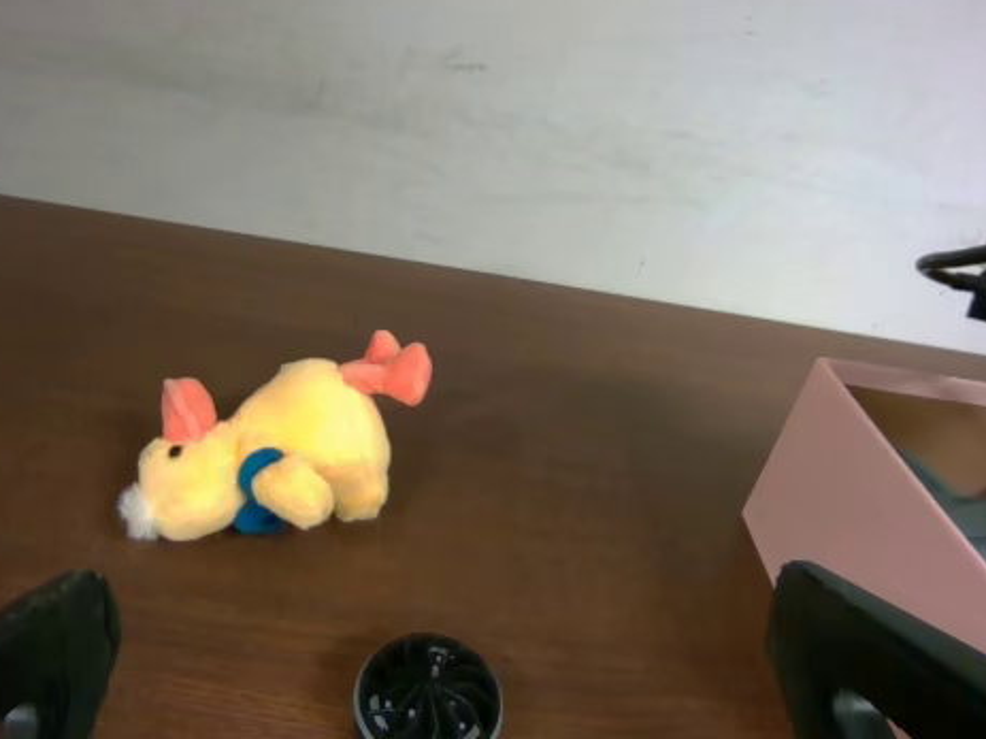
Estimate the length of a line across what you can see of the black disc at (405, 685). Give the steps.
True size ≈ 5.0 cm
Edge pixels: (356, 685), (497, 685)
Apparent size = 497 - 356 = 141 px
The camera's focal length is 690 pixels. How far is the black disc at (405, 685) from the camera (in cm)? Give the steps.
Distance = focal length × true size / apparent size = 690 × 5.0 / 141 = 24.5 cm
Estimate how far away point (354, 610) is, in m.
0.292
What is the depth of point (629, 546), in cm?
34.9
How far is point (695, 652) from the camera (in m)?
0.298
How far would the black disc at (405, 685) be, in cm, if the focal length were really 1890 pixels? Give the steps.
Distance = focal length × true size / apparent size = 1890 × 5.0 / 141 = 67.0 cm
